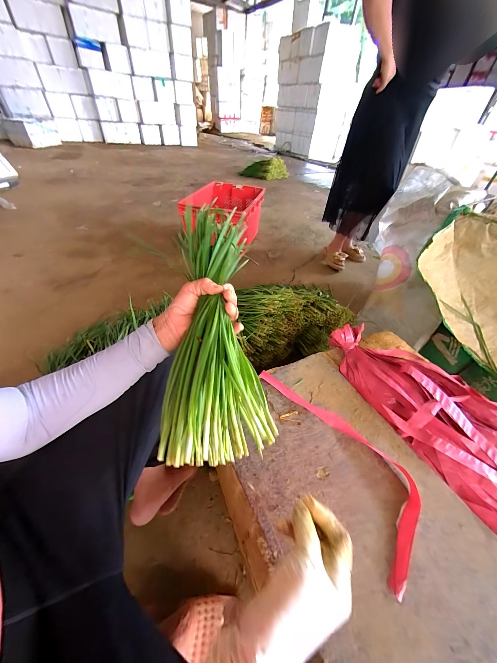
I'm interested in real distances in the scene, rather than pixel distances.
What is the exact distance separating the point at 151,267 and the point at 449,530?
60.38 inches

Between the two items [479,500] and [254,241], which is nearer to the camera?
[479,500]

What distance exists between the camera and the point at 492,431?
0.442 meters

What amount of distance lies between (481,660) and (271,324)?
0.614 metres

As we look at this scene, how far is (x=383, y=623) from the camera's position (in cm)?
26.8

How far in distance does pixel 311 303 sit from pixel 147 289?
88.2 centimetres

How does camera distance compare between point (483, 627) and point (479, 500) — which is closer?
point (483, 627)

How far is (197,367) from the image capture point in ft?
0.929

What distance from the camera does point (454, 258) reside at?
69.1 centimetres

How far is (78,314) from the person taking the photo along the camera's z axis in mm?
1001

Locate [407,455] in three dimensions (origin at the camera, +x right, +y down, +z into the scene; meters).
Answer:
(0.277, 0.215, 0.398)

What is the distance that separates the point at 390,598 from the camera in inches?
11.01

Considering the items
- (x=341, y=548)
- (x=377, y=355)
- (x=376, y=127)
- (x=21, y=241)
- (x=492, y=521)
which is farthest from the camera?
(x=21, y=241)

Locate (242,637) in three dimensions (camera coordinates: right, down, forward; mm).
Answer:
(-5, 229, 172)

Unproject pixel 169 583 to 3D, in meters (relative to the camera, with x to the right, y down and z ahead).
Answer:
(-0.166, 0.526, 0.479)

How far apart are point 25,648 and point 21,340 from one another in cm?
101.3

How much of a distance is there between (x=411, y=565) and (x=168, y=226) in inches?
82.59

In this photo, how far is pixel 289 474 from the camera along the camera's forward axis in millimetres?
369

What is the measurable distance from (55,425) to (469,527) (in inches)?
23.13

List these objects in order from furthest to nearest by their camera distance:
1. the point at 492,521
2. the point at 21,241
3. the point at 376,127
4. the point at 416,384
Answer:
the point at 21,241 → the point at 376,127 → the point at 416,384 → the point at 492,521

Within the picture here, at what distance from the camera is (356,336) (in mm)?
557

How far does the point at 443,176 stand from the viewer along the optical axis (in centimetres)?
99.3

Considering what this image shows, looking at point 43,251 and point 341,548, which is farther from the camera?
point 43,251
